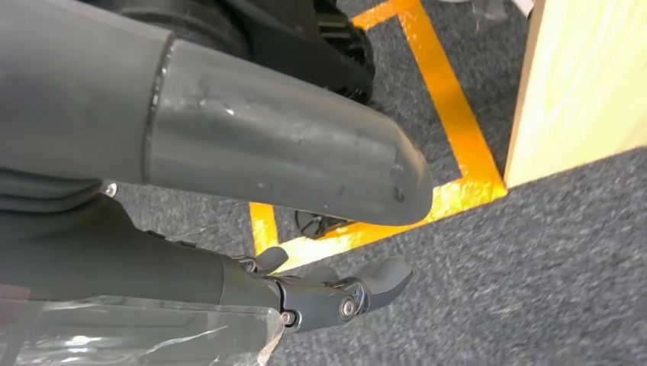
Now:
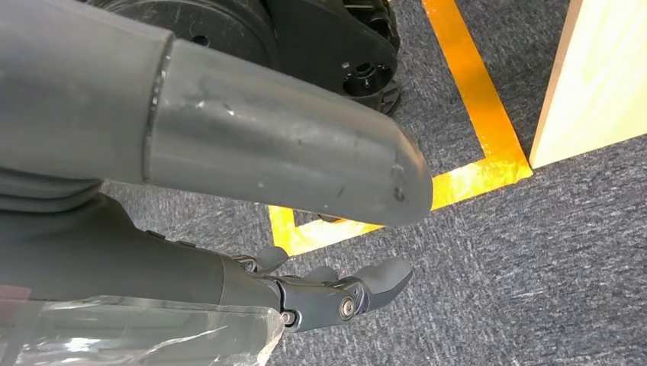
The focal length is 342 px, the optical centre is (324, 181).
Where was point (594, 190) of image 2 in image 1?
[564, 209]
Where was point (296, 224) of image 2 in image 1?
[279, 241]
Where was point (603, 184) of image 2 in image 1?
[572, 203]
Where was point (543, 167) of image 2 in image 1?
[517, 186]
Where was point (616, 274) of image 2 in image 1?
[585, 291]
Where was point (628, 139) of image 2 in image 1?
[593, 161]
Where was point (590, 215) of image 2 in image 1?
[561, 233]
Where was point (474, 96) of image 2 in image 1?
[452, 118]
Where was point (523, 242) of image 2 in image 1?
[499, 259]
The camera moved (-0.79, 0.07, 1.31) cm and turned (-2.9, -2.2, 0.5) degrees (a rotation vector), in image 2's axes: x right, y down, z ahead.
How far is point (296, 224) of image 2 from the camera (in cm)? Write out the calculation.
Match in image 1: (279, 241)
Lens distortion: small
Corrected for the turn = (279, 241) rotated by (2.9, 2.2, -0.5) degrees = (293, 223)
Disparity in x = 293 − 296 = -3 px, too small to triangulate
Depth ≈ 83.1 cm
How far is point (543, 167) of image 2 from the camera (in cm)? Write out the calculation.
Match in image 1: (517, 186)
Lens distortion: small
Corrected for the turn = (517, 186) rotated by (2.9, 2.2, -0.5) degrees = (535, 167)
Disparity in x = 535 − 543 = -8 px, too small to triangulate
Depth ≈ 63.3 cm
